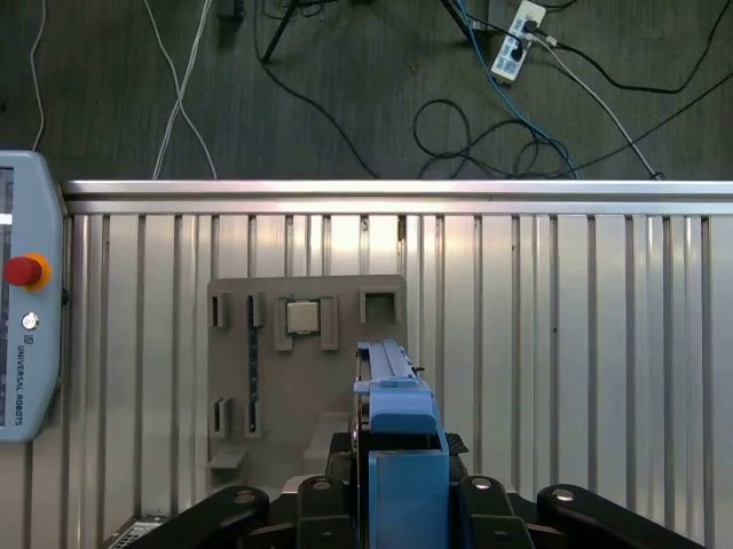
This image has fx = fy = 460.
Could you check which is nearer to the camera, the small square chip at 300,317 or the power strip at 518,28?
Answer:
The small square chip is closer.
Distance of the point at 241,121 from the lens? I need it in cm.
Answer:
Maybe 134.8 cm.
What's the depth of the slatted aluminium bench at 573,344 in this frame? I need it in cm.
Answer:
It's roughly 47.7 cm from the lens.
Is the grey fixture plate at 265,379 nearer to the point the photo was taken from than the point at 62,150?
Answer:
yes
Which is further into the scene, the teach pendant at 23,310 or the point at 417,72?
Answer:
The point at 417,72 is further away.
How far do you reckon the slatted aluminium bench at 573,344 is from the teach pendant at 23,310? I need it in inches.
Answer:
roughly 22.2 in
